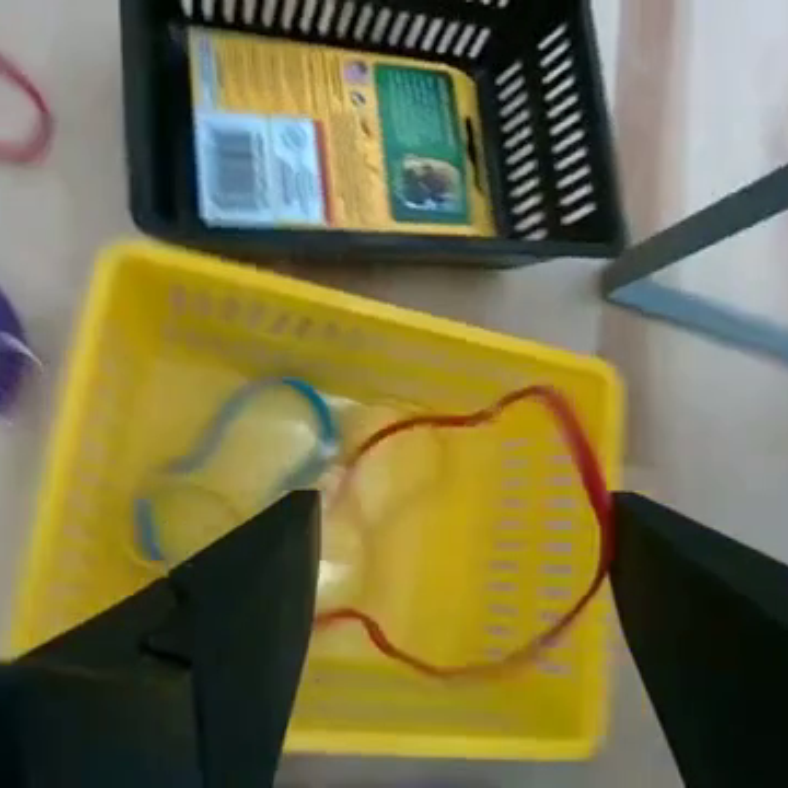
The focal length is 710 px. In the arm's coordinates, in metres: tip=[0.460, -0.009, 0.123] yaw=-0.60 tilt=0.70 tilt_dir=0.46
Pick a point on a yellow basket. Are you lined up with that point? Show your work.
Yellow basket: at (200, 325)
Going straight down, the gripper lands at: (274, 543)
Gap right in the picture ~ -0.031 m
Gap up in the picture ~ 0.060 m
Picture right, in the arm's axes = (cos(yaw), sin(yaw)) = (cos(-0.60), sin(-0.60)) = (0.825, -0.565)
Picture up, in the arm's axes = (-sin(yaw), cos(yaw)) = (0.565, 0.825)
Move = gap right * picture right + gap up * picture up = -0.031 * (0.825, -0.565) + 0.060 * (0.565, 0.825) = (0.008, 0.067) m
Goal = tip + move = (0.460, -0.009) + (0.008, 0.067) = (0.468, 0.058) m
Length of the move = sqrt(0.008**2 + 0.067**2) = 0.067 m
Lined up (within 0.02 m)? 0.067 >= 0.02, so no
